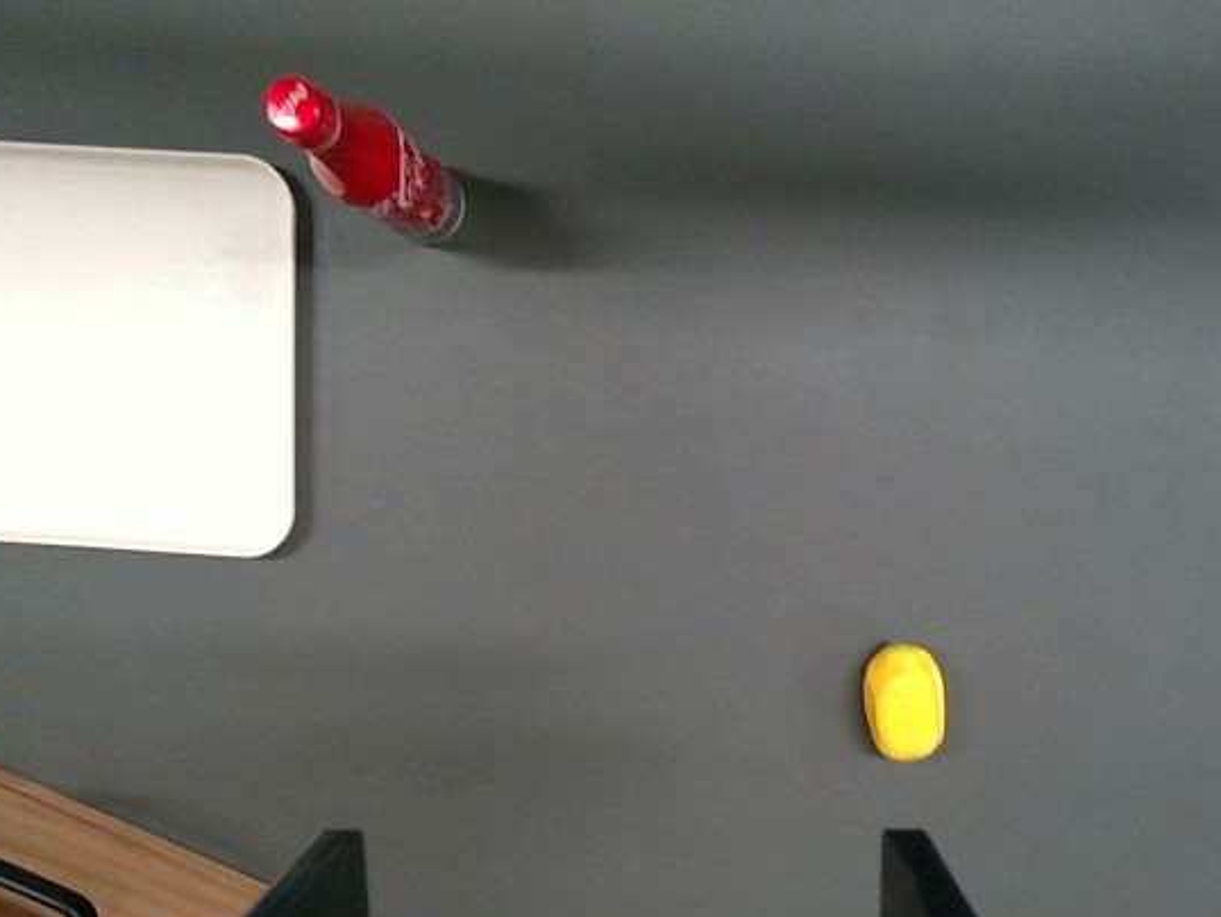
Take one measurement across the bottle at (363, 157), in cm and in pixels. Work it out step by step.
Actual size ~ 5.1 cm
Edges: (332, 194), (394, 122)
Size in the image = sqrt((394 - 332)**2 + (194 - 122)**2) = 95 px
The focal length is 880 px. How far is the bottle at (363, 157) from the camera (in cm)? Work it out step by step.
Distance = focal length * actual size / size in the image = 880 * 5.1 / 95 = 47.2 cm
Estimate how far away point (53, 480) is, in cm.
60.8
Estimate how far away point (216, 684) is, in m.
0.624
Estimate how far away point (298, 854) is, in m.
0.641
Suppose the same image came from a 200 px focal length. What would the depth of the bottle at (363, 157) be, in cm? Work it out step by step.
Distance = focal length * actual size / size in the image = 200 * 5.1 / 95 = 10.7 cm
